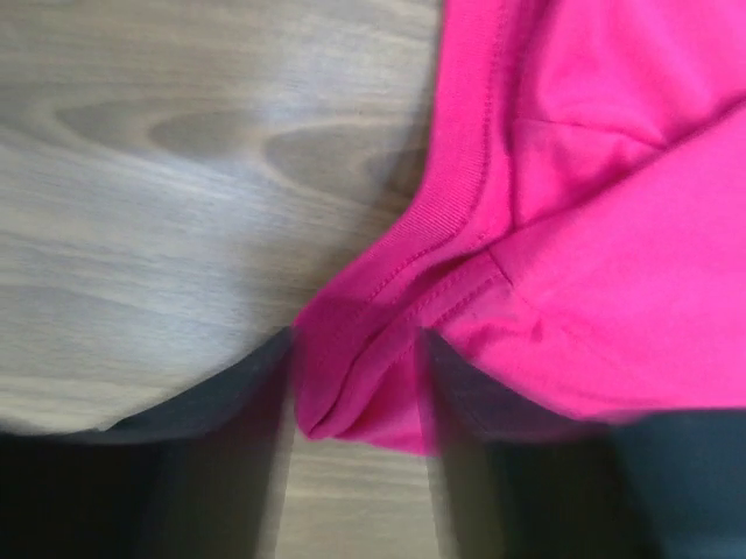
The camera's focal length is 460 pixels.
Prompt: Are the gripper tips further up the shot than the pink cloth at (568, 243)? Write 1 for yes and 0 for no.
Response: 0

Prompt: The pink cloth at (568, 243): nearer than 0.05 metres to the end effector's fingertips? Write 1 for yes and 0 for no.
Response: 0

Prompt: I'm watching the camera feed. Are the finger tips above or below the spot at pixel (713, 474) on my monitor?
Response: above

